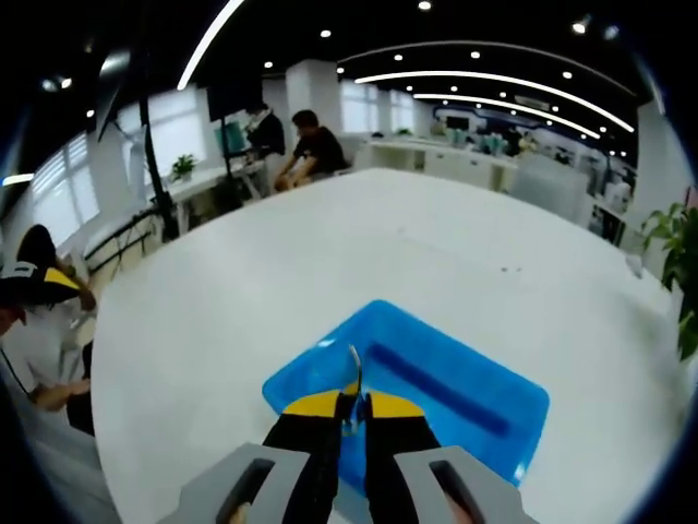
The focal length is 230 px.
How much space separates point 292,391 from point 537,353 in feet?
0.824

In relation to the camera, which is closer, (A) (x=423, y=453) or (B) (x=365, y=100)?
(A) (x=423, y=453)

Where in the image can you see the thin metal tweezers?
[358,370]

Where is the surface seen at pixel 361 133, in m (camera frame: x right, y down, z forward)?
(0.197, -3.043, 4.221)

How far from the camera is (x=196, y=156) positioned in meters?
2.663

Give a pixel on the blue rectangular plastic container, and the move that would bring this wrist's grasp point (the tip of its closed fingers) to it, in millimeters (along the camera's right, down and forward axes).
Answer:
(491, 419), offset (109, 54, 11)

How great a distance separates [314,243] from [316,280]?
0.108 metres

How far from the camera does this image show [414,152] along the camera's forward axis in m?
2.996

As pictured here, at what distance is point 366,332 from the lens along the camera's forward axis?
0.645 ft

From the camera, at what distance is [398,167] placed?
295.9 cm

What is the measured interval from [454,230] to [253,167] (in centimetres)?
183.8

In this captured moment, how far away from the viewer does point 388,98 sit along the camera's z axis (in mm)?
4084

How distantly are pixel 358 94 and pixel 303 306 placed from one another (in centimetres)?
514.7

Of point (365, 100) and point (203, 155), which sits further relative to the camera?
point (365, 100)

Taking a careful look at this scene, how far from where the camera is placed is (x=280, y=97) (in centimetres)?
305.5

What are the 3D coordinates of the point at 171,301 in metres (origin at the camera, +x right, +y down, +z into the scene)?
(-0.287, 0.039, 0.284)

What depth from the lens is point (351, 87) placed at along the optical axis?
3552mm

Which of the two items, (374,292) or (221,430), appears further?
(374,292)

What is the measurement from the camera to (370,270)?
1.076ft
